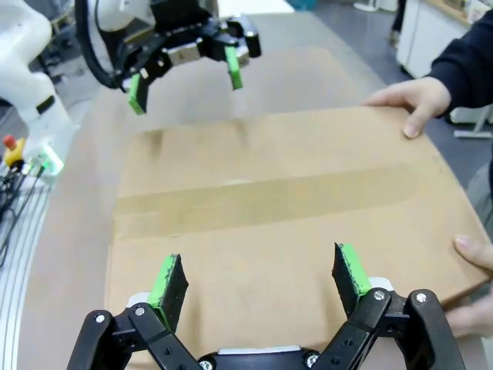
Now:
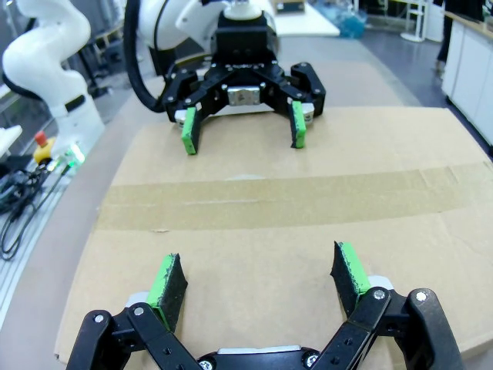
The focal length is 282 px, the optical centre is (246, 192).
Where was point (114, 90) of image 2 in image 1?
[68, 77]
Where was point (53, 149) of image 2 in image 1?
[24, 151]
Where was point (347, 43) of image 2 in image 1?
[299, 17]
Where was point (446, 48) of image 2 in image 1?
[400, 19]
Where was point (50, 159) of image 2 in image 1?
[22, 161]
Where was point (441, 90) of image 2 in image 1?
[395, 59]
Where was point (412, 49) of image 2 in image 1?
[365, 19]
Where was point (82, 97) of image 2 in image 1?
[51, 98]
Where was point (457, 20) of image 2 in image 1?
out of view
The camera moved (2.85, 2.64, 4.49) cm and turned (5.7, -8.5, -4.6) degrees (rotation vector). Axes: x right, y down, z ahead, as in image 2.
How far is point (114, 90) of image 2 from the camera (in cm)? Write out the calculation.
In image 1: (68, 77)
Lens distortion: too large to triangulate
Depth by eye ≈ 298.4 cm
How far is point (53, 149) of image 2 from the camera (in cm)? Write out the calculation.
In image 1: (24, 151)
Lens distortion: too large to triangulate
Depth by eye ≈ 62.7 cm
